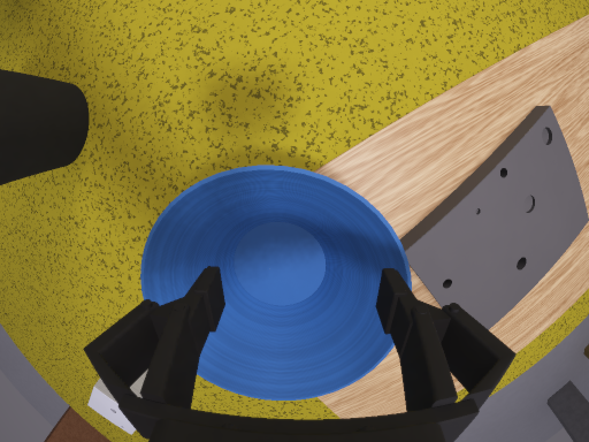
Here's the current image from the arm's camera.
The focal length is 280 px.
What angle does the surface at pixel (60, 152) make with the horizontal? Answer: about 87°
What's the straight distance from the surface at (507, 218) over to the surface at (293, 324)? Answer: about 20.4 cm
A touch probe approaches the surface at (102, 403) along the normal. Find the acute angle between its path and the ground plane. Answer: about 90°
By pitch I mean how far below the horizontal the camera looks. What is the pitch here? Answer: about 74°
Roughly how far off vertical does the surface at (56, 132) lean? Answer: about 3°
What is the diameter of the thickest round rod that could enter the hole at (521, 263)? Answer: about 1.3 cm
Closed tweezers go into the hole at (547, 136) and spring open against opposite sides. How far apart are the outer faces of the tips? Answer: about 1.6 cm
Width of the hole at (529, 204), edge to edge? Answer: about 1.6 cm
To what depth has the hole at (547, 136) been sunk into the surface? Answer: about 0.5 cm
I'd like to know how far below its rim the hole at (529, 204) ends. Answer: about 0.3 cm
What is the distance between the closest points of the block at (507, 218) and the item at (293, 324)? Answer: about 3.5 cm
